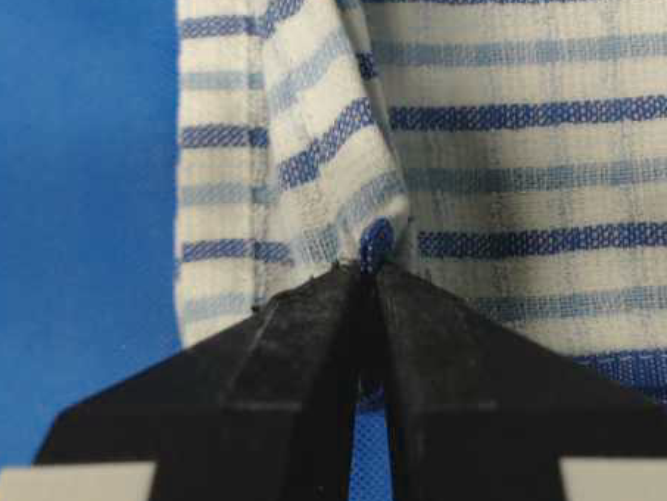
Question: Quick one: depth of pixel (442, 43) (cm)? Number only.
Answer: 21

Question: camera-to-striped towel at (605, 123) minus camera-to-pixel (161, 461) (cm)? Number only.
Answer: 12

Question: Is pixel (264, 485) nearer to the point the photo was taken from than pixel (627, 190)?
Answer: Yes.

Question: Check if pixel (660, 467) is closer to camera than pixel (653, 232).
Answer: Yes.

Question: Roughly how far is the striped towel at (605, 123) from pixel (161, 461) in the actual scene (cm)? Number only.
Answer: 15

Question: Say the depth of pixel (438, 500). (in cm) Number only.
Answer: 8

